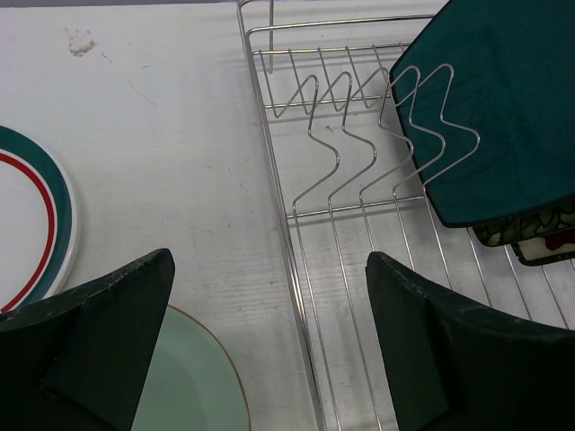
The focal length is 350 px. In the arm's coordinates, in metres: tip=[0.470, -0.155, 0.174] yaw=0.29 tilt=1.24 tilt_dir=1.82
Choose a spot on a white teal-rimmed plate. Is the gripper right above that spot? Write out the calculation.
White teal-rimmed plate: at (39, 208)
Spot straight below the gripper: (252, 302)
Offset right in the image ≈ -0.179 m
Offset up in the image ≈ 0.070 m
Image right, in the arm's axes = (cos(yaw), sin(yaw)) = (cos(0.29), sin(0.29)) = (0.958, 0.286)
Image up, in the arm's axes = (-sin(yaw), cos(yaw)) = (-0.286, 0.958)
Move = offset right × image right + offset up × image up = -0.179 × (0.958, 0.286) + 0.070 × (-0.286, 0.958) = (-0.192, 0.016) m
Target = tip + move = (0.470, -0.155) + (-0.192, 0.016) = (0.278, -0.139) m
Distance to move = √((-0.192)² + 0.016²) = 0.193 m
Lined up (within 0.02 m)? 0.193 ≥ 0.02, so no
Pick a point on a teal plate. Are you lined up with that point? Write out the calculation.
Teal plate: at (192, 391)
Spot straight below the gripper: (252, 302)
Offset right in the image ≈ -0.043 m
Offset up in the image ≈ -0.067 m
Image right, in the arm's axes = (cos(yaw), sin(yaw)) = (cos(0.29), sin(0.29)) = (0.958, 0.286)
Image up, in the arm's axes = (-sin(yaw), cos(yaw)) = (-0.286, 0.958)
Move = offset right × image right + offset up × image up = -0.043 × (0.958, 0.286) + (-0.067) × (-0.286, 0.958) = (-0.022, -0.076) m
Target = tip + move = (0.470, -0.155) + (-0.022, -0.076) = (0.448, -0.231) m
Distance to move = √((-0.022)² + (-0.076)²) = 0.079 m
Lined up (within 0.02 m)? 0.079 ≥ 0.02, so no
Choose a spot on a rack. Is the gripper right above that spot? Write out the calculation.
Rack: at (350, 197)
Spot straight below the gripper: (252, 302)
Offset right in the image ≈ 0.090 m
Offset up in the image ≈ 0.097 m
Image right, in the arm's axes = (cos(yaw), sin(yaw)) = (cos(0.29), sin(0.29)) = (0.958, 0.286)
Image up, in the arm's axes = (-sin(yaw), cos(yaw)) = (-0.286, 0.958)
Move = offset right × image right + offset up × image up = 0.090 × (0.958, 0.286) + 0.097 × (-0.286, 0.958) = (0.058, 0.119) m
Target = tip + move = (0.470, -0.155) + (0.058, 0.119) = (0.528, -0.036) m
Distance to move = √(0.058² + 0.119²) = 0.132 m
Lined up (within 0.02 m)? 0.132 ≥ 0.02, so no
